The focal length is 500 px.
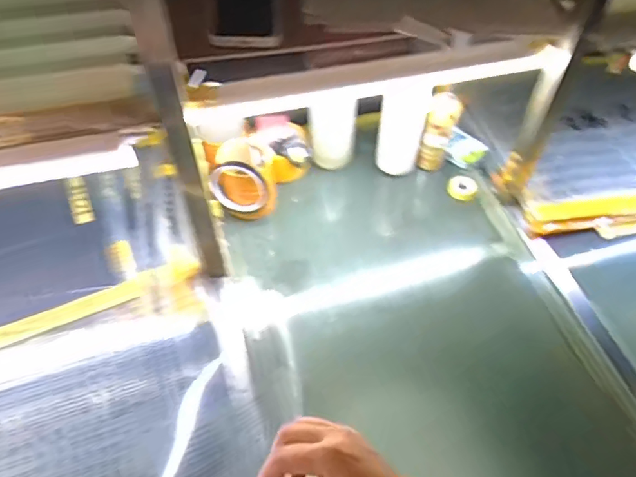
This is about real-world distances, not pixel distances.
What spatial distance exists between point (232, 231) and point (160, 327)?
7.38 inches

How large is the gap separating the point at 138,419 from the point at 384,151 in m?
0.56

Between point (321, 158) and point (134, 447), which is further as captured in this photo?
point (321, 158)

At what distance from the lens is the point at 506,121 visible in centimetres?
84.4

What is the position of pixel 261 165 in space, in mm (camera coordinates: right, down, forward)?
(-83, -109, 751)

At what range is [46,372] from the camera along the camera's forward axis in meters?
0.66

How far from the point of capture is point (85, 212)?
2.691ft

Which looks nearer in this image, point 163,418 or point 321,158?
point 163,418

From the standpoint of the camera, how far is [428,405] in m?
0.87

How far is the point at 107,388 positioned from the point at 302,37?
581mm

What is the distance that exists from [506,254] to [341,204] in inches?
12.73

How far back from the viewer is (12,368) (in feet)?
2.16

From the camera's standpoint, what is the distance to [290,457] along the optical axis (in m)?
0.39

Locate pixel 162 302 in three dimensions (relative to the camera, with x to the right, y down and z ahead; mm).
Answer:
(-220, 91, 724)

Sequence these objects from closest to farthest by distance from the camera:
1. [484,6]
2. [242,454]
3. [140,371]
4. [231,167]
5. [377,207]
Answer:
[242,454]
[140,371]
[231,167]
[484,6]
[377,207]

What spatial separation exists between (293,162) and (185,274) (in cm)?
27.5

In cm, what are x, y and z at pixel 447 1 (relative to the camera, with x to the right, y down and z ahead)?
(24.8, -45.3, 95.0)

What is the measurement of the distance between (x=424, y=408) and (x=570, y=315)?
297mm

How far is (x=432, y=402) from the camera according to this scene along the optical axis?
2.824 ft

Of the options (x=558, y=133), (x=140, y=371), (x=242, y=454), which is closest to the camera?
(x=242, y=454)

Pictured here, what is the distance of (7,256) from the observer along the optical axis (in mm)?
789

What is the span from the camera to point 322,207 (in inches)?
39.34

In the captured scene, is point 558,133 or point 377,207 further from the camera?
point 558,133
